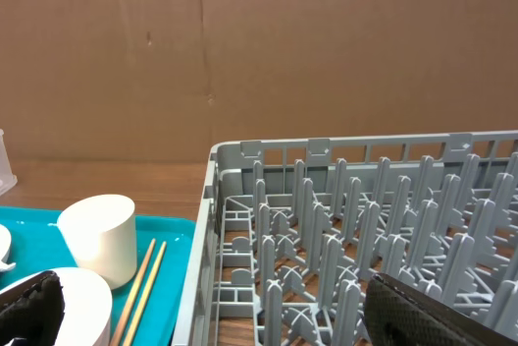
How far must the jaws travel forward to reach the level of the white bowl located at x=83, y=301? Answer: 14.5 centimeters
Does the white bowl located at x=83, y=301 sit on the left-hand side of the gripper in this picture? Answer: yes
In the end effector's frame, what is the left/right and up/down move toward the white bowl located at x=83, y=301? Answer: left 12.0 centimeters; down 15.6 centimeters
